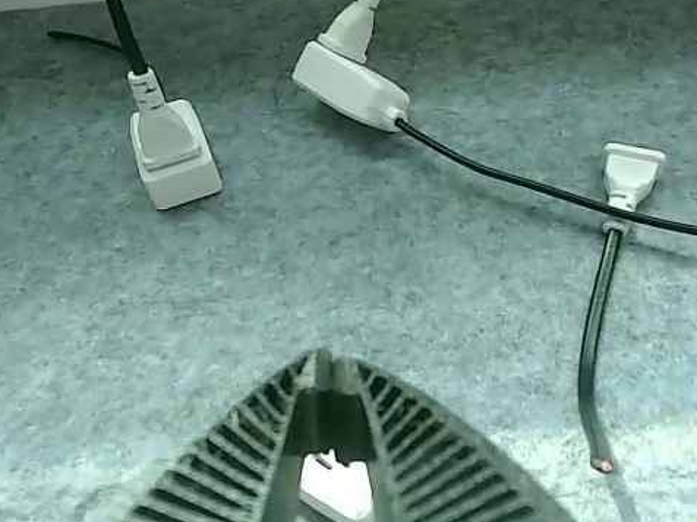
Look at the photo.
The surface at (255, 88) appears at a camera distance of 12.8 inches.
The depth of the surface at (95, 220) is 11.3 inches.
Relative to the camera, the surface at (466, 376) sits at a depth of 8.6 inches.
